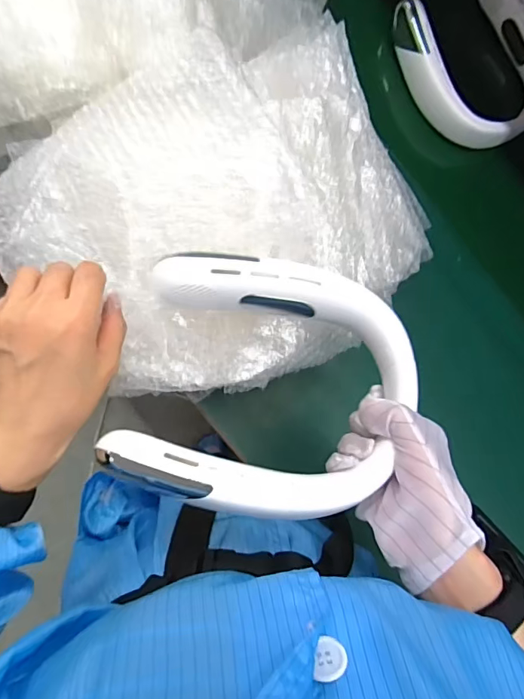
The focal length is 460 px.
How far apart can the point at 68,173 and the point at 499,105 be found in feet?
1.944

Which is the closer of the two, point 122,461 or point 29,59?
point 122,461

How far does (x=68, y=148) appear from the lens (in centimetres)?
40.2

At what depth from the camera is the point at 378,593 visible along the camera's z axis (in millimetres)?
231

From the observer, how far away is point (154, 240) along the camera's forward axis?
38.5 centimetres

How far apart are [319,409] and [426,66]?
43.1 cm

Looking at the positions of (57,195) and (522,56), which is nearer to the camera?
(57,195)

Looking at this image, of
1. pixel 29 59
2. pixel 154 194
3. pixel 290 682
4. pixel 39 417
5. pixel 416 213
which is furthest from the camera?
pixel 416 213

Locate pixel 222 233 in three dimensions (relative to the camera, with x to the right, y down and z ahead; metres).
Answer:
(-0.032, -0.094, 0.398)

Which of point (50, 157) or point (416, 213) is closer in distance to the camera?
point (50, 157)

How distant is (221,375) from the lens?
1.332 ft

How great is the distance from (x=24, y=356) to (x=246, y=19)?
1.397ft

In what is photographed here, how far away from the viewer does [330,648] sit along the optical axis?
7.67 inches

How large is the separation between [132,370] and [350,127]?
28.3 cm

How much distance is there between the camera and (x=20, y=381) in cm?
27.7

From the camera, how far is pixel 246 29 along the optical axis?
508 millimetres

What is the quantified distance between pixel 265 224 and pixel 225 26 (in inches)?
10.12

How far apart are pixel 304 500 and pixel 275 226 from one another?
226 millimetres

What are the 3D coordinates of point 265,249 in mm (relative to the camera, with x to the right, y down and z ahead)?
(4, -83, 407)

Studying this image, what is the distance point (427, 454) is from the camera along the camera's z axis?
0.274 m

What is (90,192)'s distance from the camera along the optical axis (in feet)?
1.249

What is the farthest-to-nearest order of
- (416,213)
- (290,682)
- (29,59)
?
(416,213), (29,59), (290,682)

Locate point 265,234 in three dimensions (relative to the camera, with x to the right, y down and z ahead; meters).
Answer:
(0.004, -0.094, 0.401)
